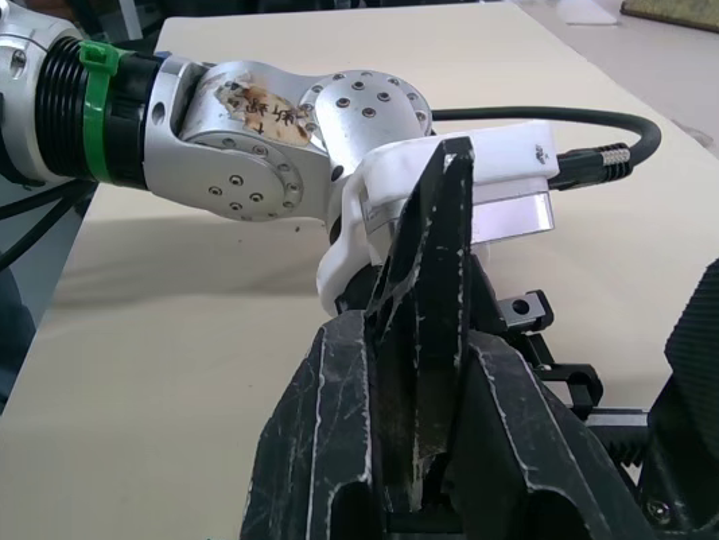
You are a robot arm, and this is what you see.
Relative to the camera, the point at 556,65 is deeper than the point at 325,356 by 37.3 cm.
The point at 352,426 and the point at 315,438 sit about 0.4 cm from each other.
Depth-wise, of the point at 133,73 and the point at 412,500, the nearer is the point at 412,500.
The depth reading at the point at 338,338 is 7.9 cm.
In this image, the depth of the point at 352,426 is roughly 6.2 cm.
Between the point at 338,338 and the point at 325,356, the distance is 0.5 cm.
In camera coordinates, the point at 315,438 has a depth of 6.1 cm.
